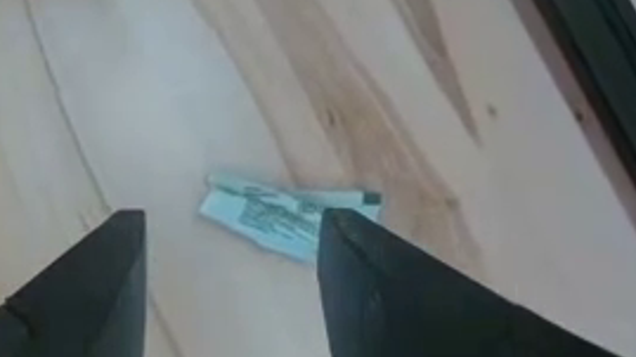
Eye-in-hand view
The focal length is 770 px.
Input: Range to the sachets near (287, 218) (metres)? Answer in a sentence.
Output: From the viewpoint of this photo, the sachets near (287, 218) is 0.254 metres away.
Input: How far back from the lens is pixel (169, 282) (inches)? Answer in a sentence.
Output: From where the picture was taken, pixel (169, 282) is about 9.9 inches away.
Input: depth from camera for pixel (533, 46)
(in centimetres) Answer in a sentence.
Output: Looking through the camera, pixel (533, 46) is about 29.8 centimetres away.
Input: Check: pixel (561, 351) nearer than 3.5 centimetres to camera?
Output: nope
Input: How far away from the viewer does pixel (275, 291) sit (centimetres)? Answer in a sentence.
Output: The distance between the lens and pixel (275, 291) is 26.2 centimetres.
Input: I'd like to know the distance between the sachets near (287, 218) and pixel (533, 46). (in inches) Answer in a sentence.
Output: A string stretched from the sachets near (287, 218) to pixel (533, 46) would measure 4.6 inches.
